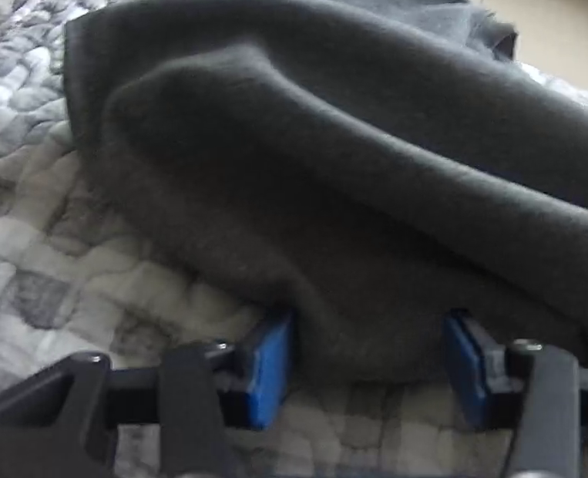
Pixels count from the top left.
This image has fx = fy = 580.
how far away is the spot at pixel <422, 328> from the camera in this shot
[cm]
15 cm
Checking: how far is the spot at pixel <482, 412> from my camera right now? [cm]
10 cm
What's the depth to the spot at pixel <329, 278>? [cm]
15 cm
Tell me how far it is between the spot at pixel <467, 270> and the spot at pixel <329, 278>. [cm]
4 cm
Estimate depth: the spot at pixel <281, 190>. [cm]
15 cm
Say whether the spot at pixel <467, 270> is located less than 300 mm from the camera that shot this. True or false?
true
